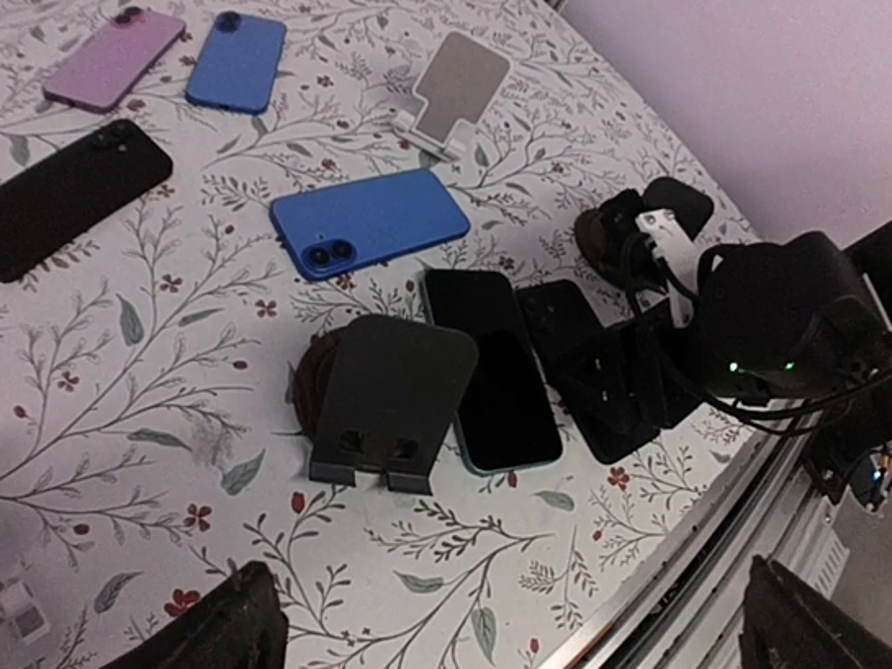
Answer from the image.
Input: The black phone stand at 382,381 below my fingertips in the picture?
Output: Nope.
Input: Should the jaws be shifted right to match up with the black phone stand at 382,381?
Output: Nope
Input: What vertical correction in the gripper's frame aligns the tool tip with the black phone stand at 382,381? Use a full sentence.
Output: For the arm to point straight at the black phone stand at 382,381, its up/down shift in the end effector's frame is 5.5 cm down.
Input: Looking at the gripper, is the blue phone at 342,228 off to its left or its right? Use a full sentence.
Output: Compared with the jaws, the blue phone at 342,228 is off to the left.
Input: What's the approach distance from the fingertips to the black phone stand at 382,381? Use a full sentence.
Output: Along the tool axis, the black phone stand at 382,381 sits beyond the tool tip by 16.3 cm.
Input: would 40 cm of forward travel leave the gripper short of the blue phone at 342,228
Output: Nope
